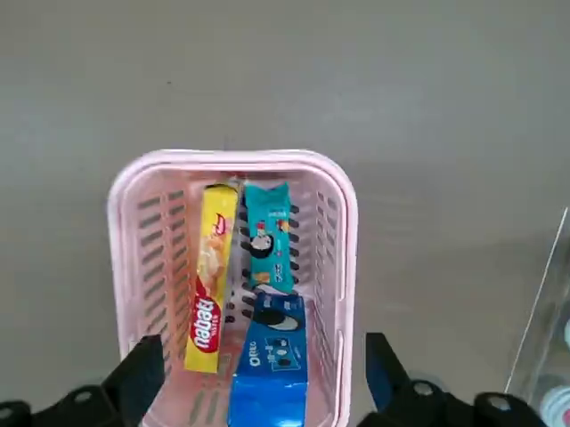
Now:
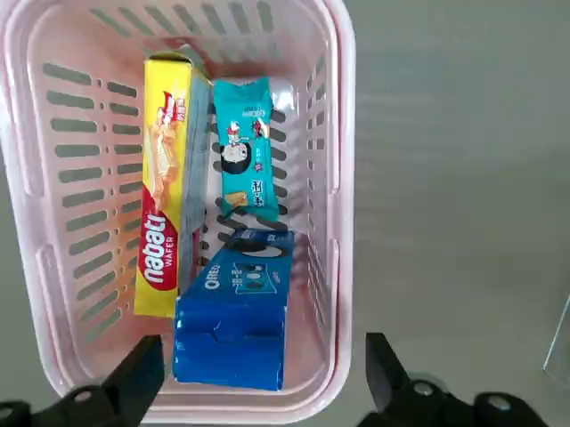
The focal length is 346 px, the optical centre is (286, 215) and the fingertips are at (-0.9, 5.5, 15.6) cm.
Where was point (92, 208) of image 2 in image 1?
[158, 294]
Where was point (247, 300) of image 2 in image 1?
[281, 377]
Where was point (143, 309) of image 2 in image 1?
[193, 366]
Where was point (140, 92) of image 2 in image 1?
[186, 190]
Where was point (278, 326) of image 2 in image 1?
[302, 395]
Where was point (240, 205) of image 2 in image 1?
[264, 281]
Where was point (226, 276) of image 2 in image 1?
[262, 352]
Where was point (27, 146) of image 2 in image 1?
[128, 264]
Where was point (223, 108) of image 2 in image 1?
[253, 207]
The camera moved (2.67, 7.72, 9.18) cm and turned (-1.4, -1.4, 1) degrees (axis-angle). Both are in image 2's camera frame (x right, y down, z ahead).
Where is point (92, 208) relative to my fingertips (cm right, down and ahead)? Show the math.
In image 1: (158, 294)
Lens distortion: small
Without the rotation = (158, 294) rotated by (1.4, 1.4, -1) degrees = (169, 287)
Shift in y = 287 - 208 = 79 px
Pixels from centre = 287 - 215 = 72 px
Depth = (focal length * move down - pixels from centre * move ahead) / shift = (346 * 7.72 - 72 * 9.18) / 79 = (2671.12 - 660.96) / 79 = 2010.16 / 79 = 25.4 cm
Right of the camera ≈ -14.4 cm
Down from the camera ≈ -0.5 cm
From the fingertips = (right, down, depth) - fingertips = (-14.4, -0.5, 25.4) - (-0.9, 5.5, 15.6) = (-13.5, -6.0, 9.8) cm
If I closed now, would that point be between the fingertips? no
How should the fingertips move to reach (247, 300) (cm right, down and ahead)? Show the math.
In image 1: (281, 377)
Lens distortion: small
Without the rotation = (281, 377) rotated by (1.4, 1.4, -1) degrees = (292, 367)
Shift in y = 367 - 300 = 67 px
Pixels from centre = 367 - 215 = 152 px
Depth = (focal length * move down - pixels from centre * move ahead) / shift = (346 * 7.72 - 152 * 9.18) / 67 = (2671.12 - 1395.36) / 67 = 1275.76 / 67 = 19.0 cm
Right of the camera = (x - centre x) * depth / focal length = (247 - 286) * 19.0 / 346 = -2.1 cm
Down from the camera = (y - centre y) * depth / focal length = (300 - 215) * 19.0 / 346 = 4.7 cm
From the fingertips = (right, down, depth) - fingertips = (-2.1, 4.7, 19.0) - (-0.9, 5.5, 15.6) = (-1.2, -0.8, 3.4) cm
If I closed now, would that point be between the fingertips? no
